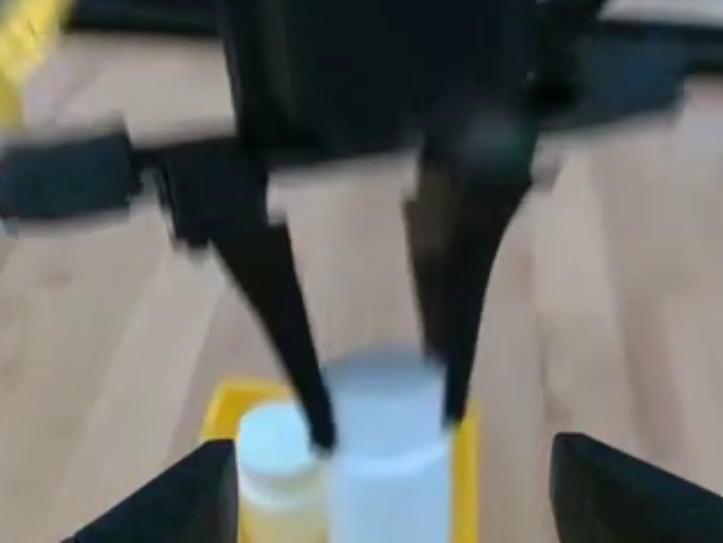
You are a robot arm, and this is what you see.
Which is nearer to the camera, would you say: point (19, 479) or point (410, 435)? point (410, 435)
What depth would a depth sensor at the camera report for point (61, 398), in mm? around 385 millimetres
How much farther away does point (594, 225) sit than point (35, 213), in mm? around 338 millimetres
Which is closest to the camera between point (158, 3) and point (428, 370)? point (428, 370)
